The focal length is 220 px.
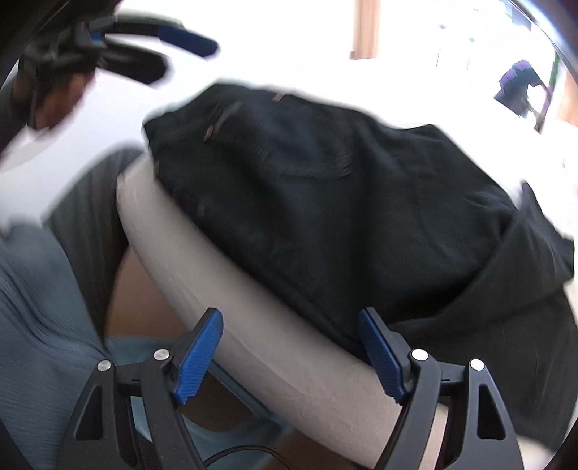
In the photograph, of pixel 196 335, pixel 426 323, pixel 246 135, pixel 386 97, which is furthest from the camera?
pixel 386 97

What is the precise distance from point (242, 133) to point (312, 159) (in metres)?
0.061

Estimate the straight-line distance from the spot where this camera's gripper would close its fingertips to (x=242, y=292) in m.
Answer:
0.040

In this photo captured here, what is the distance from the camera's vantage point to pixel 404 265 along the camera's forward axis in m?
0.130

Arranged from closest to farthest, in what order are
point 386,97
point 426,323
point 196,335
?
point 196,335 < point 426,323 < point 386,97

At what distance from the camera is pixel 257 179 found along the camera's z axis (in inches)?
5.87

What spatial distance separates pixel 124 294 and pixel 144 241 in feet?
3.103

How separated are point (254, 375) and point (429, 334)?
0.395 ft

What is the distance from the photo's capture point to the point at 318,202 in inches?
6.06

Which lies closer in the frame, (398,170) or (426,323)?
(426,323)

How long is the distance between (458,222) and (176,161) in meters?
0.250

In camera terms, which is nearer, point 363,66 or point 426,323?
point 426,323

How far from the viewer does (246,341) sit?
0.461 feet

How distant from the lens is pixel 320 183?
0.161 m

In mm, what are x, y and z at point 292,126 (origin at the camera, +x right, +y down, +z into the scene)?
(3, -110, 179)

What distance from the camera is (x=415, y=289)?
4.91 inches

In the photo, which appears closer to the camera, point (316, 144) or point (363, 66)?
point (316, 144)

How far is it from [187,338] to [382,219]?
5.51 inches

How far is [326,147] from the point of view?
0.177m

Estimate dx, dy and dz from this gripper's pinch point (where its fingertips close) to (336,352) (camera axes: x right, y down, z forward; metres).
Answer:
(0.030, 0.030, 0.001)

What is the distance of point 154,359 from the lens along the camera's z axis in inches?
2.59

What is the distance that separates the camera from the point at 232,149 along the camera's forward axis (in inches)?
6.31

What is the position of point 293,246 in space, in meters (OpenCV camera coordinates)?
(0.003, -0.001, 0.134)

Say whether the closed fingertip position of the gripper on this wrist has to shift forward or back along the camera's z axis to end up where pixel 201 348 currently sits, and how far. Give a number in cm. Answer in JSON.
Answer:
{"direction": "back", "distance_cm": 4.9}

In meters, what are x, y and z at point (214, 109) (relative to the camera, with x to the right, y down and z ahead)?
(-0.072, -0.136, 0.178)

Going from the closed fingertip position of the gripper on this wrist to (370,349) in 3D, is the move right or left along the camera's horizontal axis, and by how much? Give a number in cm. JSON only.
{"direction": "right", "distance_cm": 3.5}

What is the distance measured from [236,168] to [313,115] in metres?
0.105
